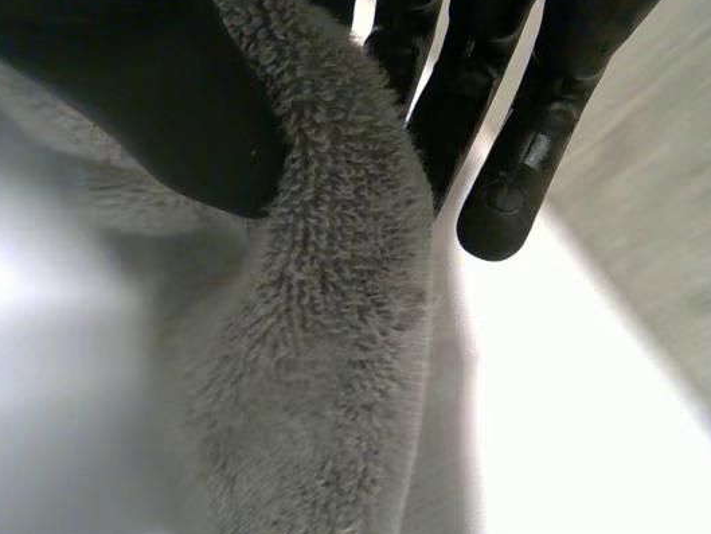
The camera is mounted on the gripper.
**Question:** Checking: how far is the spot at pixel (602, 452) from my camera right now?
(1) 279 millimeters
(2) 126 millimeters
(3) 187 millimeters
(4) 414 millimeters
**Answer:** 4

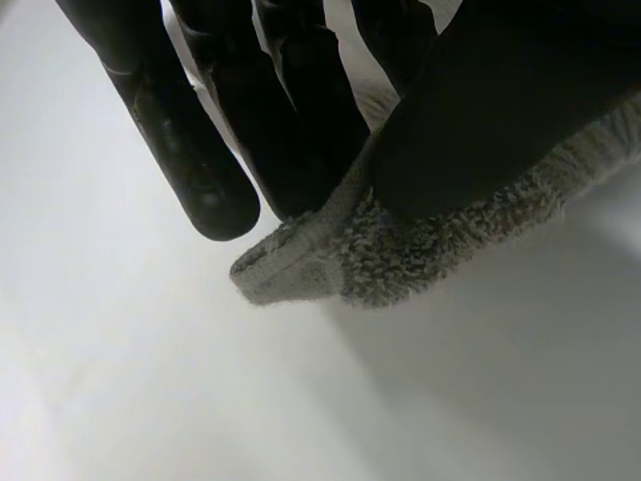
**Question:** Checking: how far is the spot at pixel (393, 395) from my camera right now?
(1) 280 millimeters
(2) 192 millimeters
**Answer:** 2

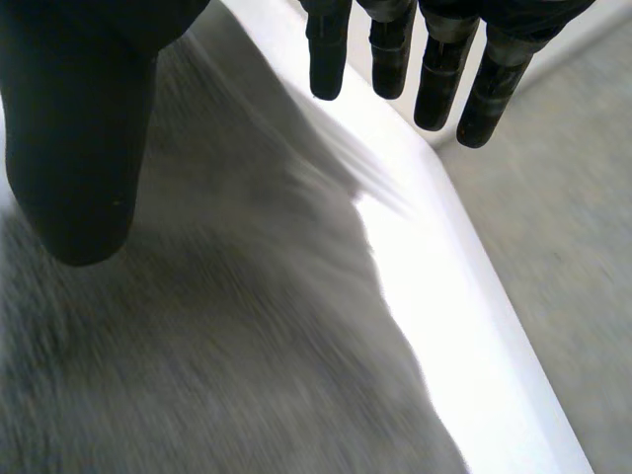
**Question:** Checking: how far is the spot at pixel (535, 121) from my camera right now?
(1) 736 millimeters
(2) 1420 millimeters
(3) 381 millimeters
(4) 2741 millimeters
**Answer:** 1

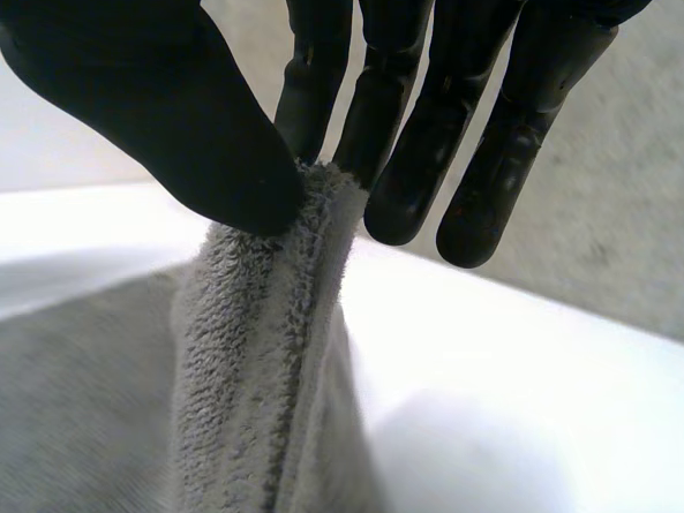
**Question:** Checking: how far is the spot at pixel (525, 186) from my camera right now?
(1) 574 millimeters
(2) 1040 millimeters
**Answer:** 1

